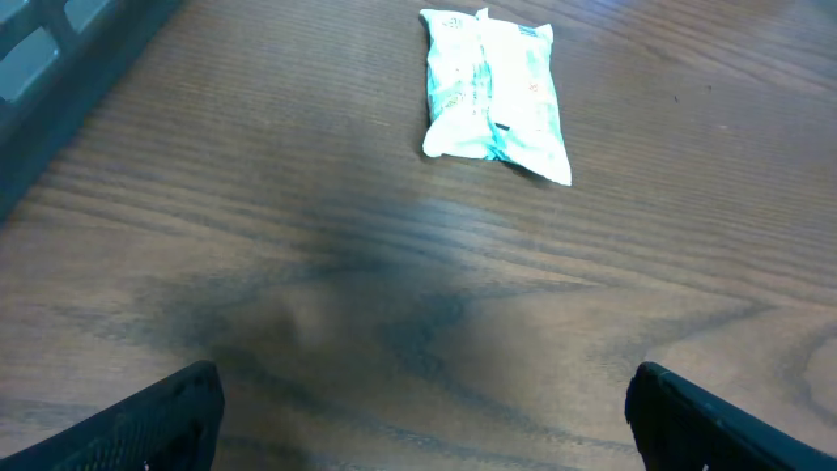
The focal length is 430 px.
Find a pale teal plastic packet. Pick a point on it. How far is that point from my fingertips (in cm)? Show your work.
Where the fingertips would meet: pixel (417, 386), depth ≈ 9.5 cm
Pale teal plastic packet: pixel (492, 98), depth ≈ 23.7 cm
Ahead = object depth − fingertip depth = 23.7 − 9.5 = 14.2 cm
Right of the fingertips ≈ 4.0 cm
Down from the fingertips ≈ -11.0 cm
Straight-line distance = √(ahead² + right² + down²) = √(14.2² + 4.0² + (-11.0)²) = 18.4 cm
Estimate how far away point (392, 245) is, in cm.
20.7
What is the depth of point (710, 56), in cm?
32.3
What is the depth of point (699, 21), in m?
0.34
